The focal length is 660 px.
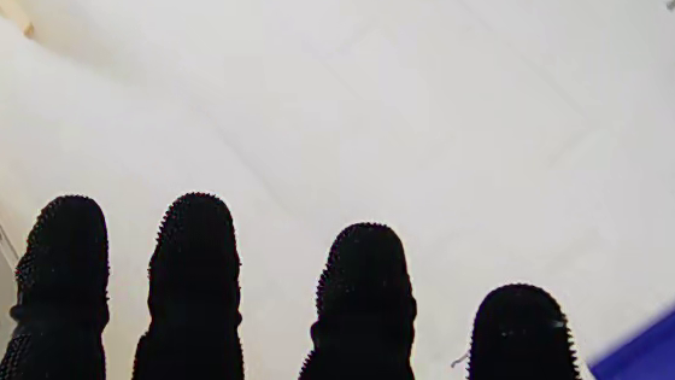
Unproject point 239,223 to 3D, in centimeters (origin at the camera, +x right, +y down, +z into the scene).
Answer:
(-9.0, 3.1, 59.1)

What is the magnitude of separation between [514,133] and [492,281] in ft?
0.369

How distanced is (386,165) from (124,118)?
27.0cm

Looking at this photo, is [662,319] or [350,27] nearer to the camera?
[662,319]

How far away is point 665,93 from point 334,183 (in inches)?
9.49

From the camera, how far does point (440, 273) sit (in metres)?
0.539

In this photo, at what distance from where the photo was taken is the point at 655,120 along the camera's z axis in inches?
20.08

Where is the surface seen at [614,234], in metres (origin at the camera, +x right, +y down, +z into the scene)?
(0.188, 0.032, 0.509)

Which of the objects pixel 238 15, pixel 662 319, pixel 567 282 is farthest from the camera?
pixel 238 15

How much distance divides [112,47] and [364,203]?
31.1 centimetres

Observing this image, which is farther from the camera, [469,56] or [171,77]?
[171,77]

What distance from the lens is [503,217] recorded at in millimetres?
530

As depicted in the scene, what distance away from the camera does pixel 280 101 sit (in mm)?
592

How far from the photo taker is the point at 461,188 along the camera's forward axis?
54.1 centimetres

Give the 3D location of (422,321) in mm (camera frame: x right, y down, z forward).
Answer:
(63, 103, 539)

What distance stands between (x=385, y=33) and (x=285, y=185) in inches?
6.00

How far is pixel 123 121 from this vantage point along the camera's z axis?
641 mm

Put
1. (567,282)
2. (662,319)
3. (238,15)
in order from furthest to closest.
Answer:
(238,15) → (567,282) → (662,319)

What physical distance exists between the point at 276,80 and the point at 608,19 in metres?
0.257

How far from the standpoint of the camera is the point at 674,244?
19.63 inches

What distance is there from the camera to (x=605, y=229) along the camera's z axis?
51.1 cm

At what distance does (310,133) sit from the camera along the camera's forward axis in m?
0.582
